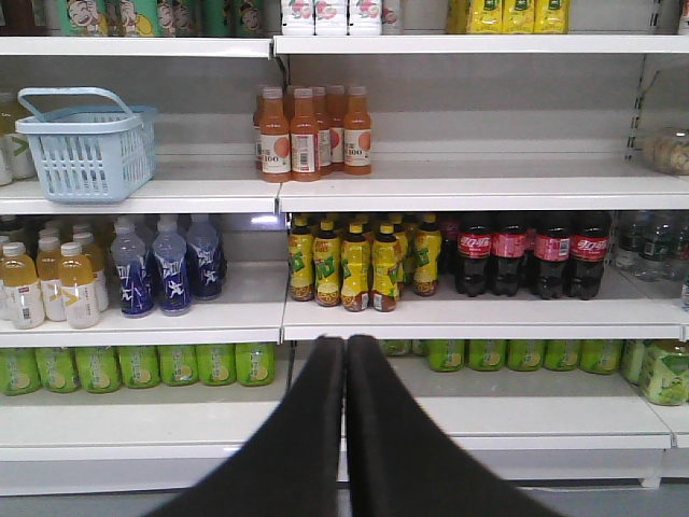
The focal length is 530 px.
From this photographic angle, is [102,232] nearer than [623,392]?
Yes

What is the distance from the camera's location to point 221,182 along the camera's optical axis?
116.4 cm

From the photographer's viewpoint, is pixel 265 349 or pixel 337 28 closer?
pixel 337 28

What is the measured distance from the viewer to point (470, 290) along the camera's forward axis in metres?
1.29

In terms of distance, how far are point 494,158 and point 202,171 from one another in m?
0.74

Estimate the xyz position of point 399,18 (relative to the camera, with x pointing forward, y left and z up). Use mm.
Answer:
(1220, -134, 513)

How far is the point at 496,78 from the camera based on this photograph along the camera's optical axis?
1323 millimetres

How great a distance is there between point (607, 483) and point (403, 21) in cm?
120.7

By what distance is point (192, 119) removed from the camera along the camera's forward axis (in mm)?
1347

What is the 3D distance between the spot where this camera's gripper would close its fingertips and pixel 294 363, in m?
1.40

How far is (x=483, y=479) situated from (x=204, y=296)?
127.4 cm

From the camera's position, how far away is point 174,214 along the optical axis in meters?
1.18

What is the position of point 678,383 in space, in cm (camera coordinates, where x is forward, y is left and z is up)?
(127.2, -80.3, -33.5)

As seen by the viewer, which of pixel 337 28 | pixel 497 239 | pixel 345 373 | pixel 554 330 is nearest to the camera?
pixel 345 373

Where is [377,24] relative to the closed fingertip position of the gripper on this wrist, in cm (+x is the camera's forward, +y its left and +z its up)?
(91.5, -7.0, 45.5)

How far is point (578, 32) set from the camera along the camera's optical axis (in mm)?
1263

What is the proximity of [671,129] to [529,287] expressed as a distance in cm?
48.3

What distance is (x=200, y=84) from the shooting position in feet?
4.33

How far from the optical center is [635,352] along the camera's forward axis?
4.370 feet

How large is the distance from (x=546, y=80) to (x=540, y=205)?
42.7 cm

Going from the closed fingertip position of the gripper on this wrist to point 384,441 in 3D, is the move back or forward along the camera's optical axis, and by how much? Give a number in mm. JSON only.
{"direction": "back", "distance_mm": 44}

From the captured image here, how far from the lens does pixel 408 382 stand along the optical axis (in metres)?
1.39

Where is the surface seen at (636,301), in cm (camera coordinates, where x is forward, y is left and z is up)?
(128.1, -70.7, -13.9)

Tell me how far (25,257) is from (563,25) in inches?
46.87

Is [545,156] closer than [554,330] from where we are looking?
No

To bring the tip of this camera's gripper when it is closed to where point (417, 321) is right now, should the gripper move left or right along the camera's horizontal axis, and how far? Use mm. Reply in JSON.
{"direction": "right", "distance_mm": 169}

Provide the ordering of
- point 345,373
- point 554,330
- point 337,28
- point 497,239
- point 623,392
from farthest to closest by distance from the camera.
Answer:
point 623,392 → point 497,239 → point 554,330 → point 337,28 → point 345,373
